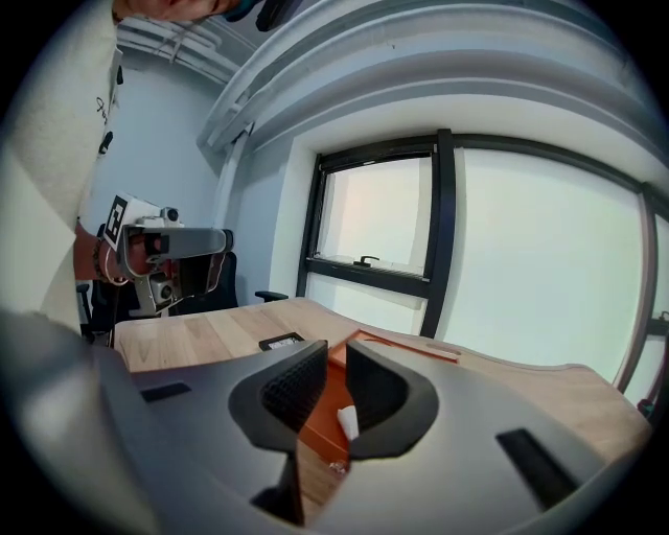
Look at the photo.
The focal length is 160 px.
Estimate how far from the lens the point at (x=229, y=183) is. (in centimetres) 114 centimetres
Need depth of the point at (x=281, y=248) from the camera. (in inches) 40 inches
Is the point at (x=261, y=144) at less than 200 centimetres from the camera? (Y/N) Y
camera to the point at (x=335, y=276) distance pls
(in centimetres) 107 centimetres
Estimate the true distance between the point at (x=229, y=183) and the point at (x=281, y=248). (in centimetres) 84 centimetres
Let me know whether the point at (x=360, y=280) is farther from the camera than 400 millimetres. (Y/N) Y
